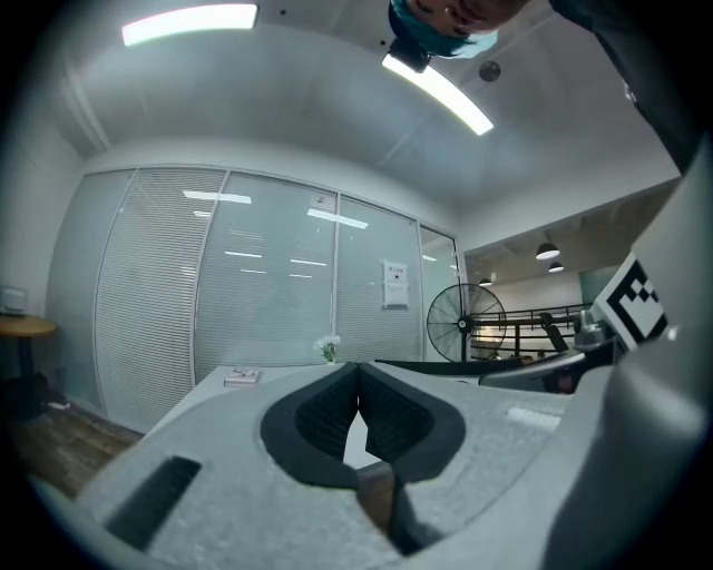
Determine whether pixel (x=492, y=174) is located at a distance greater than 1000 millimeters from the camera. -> Yes
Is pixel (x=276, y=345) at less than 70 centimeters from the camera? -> No
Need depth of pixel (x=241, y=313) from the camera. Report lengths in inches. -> 42.1 inches
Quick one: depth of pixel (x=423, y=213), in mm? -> 2227 millimeters
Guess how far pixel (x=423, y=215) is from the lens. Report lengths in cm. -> 221.1 centimeters
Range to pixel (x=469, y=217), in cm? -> 249.3 centimeters
